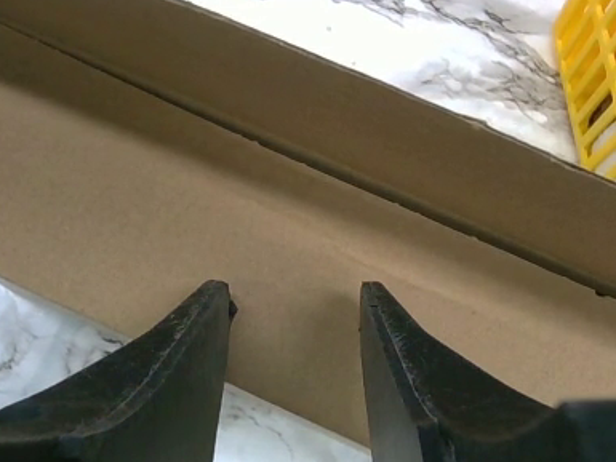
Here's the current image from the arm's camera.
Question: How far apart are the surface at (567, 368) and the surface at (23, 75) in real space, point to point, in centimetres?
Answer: About 15.8 cm.

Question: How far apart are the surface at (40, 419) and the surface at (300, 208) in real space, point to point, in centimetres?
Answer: About 9.6 cm.

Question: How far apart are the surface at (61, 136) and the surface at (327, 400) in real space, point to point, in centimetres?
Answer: About 9.4 cm.

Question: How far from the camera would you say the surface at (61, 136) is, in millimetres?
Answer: About 160 mm.

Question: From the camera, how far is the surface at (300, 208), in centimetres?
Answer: About 16.2 cm.

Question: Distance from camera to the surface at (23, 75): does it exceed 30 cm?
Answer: No.

